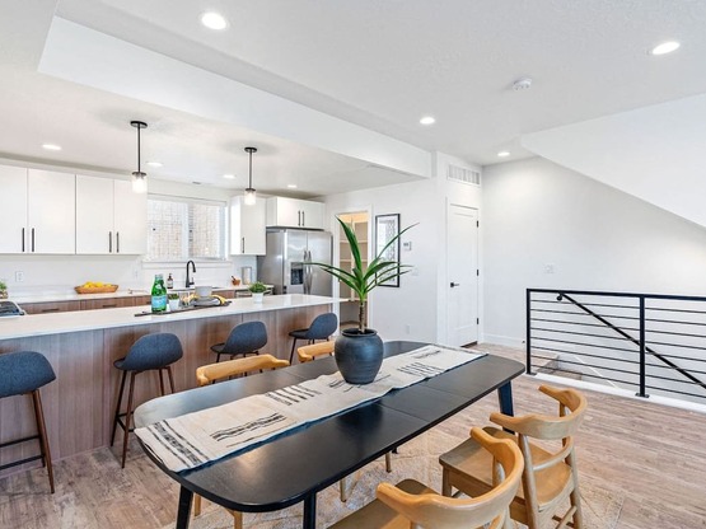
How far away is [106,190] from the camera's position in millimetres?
4713

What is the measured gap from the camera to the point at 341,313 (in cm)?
728

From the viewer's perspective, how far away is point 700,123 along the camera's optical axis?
139 inches

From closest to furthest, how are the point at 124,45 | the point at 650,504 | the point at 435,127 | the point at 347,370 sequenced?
the point at 347,370 < the point at 650,504 < the point at 124,45 < the point at 435,127

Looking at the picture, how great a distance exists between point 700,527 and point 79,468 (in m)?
3.49

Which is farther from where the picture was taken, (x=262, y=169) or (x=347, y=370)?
(x=262, y=169)

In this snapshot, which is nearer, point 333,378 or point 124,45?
point 333,378

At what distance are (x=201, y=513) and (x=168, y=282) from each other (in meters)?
3.75

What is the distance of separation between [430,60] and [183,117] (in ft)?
6.24

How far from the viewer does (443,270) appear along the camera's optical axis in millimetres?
5243

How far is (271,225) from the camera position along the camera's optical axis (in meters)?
6.19

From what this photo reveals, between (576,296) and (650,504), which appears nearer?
(650,504)

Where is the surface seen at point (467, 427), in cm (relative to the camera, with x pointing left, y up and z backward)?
(-89, -128, -302)

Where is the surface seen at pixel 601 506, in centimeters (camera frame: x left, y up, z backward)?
(-133, -130, -208)

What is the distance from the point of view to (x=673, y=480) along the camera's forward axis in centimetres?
232

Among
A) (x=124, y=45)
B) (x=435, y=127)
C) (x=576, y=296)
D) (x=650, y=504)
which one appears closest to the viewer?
(x=650, y=504)

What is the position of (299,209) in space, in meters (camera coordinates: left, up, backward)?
(0.90, 0.93, -6.41)

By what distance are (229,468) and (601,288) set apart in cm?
518

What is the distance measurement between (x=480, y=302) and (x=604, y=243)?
181 centimetres

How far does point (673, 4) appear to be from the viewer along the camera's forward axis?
7.25 feet

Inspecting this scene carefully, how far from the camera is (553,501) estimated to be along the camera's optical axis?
1484 mm

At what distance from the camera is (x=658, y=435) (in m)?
2.87

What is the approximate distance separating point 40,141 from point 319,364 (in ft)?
12.1
